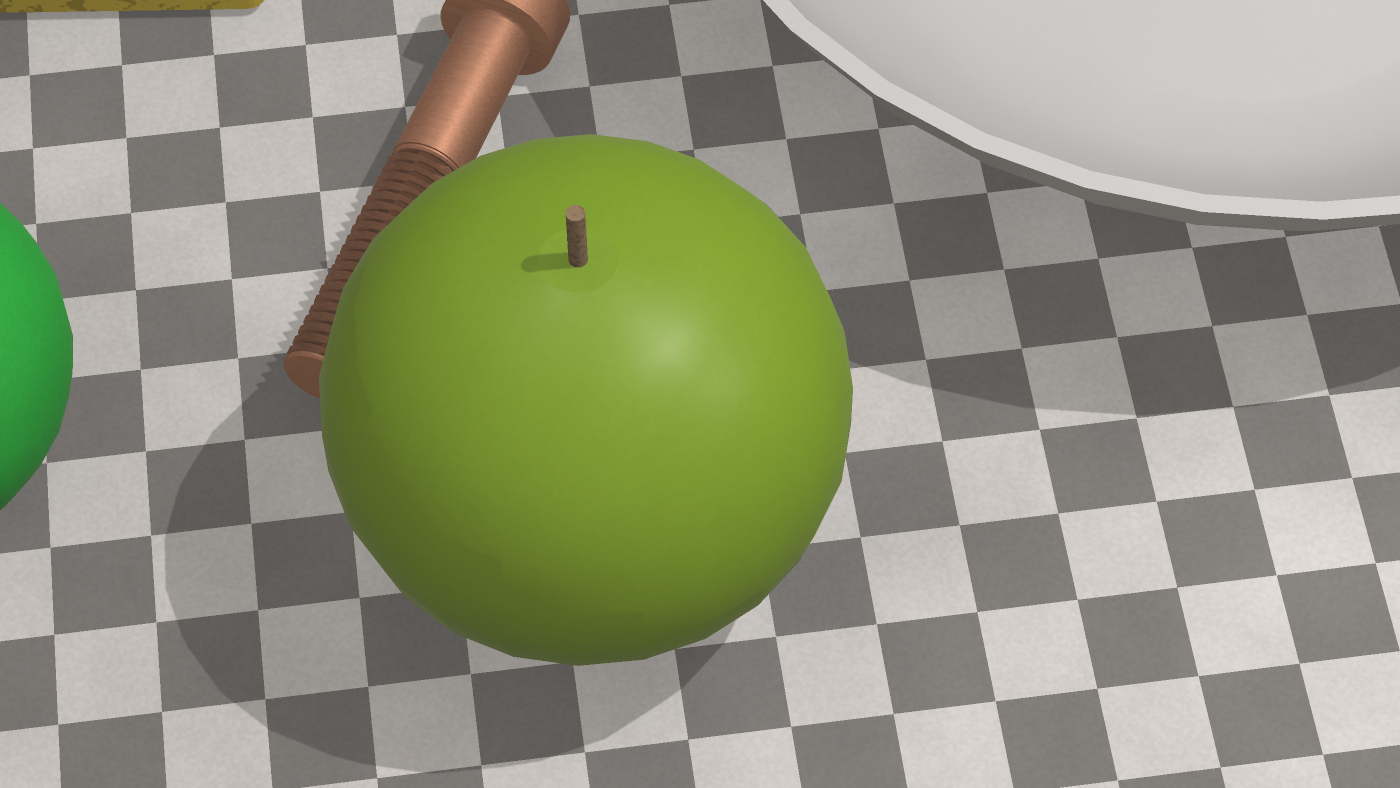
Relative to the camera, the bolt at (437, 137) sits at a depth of 53.6 cm.
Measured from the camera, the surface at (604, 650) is 47.5 cm away.
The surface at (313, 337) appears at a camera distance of 51.9 cm.
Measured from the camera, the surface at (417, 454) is 46.1 cm away.
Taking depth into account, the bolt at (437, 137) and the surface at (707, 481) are 10.0 cm apart.
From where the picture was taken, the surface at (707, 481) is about 45.9 cm away.
